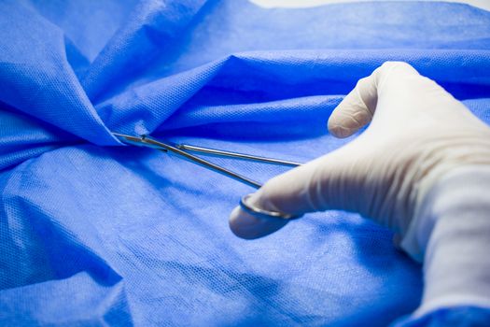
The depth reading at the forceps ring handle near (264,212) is 0.275 m.
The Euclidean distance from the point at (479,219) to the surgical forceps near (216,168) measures 0.152 m.
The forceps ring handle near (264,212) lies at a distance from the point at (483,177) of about 0.093 m.
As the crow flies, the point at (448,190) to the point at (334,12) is 0.278 m.
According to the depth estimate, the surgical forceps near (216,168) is 0.342 m from the camera.
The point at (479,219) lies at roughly 0.235 m from the camera.
